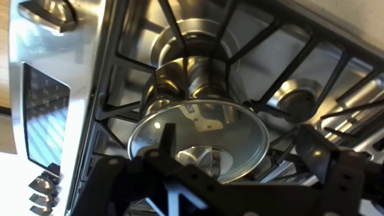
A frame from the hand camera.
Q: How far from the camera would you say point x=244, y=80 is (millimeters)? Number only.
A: 399
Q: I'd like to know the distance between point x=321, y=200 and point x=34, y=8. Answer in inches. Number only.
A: 13
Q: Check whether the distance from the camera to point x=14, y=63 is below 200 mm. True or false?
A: false
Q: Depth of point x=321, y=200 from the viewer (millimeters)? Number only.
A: 77
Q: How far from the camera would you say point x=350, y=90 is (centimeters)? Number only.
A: 43
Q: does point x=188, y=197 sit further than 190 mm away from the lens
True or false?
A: false
